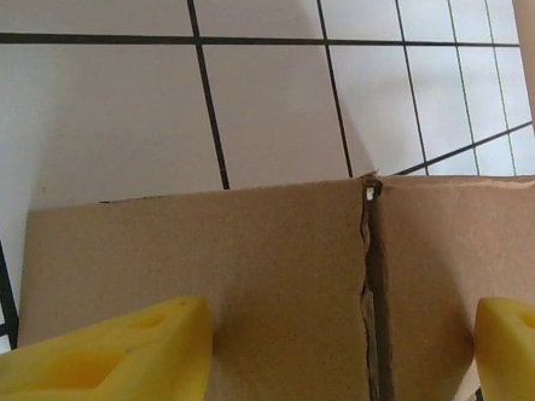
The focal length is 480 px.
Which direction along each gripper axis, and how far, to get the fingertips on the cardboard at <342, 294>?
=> Reaching the cardboard at <342, 294> means the fingers travel 0.0 cm to the right, 1.8 cm up and 1.2 cm back.
